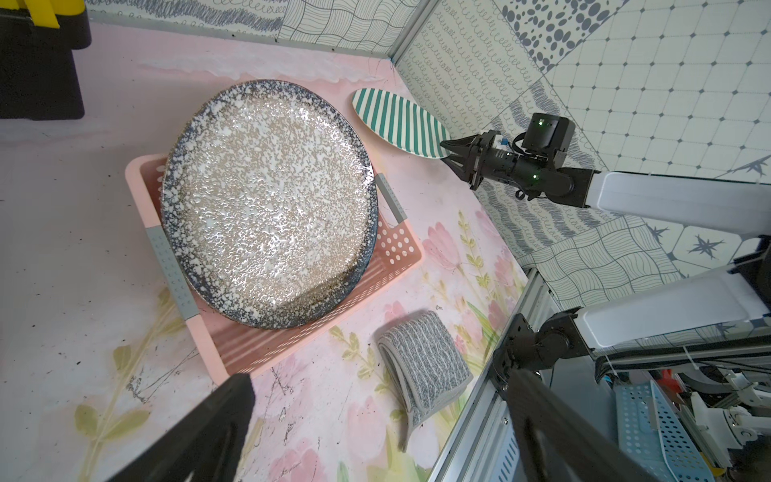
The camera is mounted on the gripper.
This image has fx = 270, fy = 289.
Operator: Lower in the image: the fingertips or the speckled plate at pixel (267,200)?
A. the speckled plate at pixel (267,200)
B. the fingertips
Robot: B
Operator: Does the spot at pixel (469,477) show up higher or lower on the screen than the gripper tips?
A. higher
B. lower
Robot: B
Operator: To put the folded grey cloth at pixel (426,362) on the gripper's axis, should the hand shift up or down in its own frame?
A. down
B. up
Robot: A
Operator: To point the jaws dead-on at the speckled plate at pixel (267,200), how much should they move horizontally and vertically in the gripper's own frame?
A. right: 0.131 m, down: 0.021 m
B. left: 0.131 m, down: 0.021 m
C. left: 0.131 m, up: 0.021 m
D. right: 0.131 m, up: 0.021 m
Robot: B
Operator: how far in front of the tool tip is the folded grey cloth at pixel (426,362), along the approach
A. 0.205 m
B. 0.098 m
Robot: A
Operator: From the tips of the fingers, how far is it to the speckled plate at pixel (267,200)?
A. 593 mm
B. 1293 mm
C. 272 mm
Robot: C
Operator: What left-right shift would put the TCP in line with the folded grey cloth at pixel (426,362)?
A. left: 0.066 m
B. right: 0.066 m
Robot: B
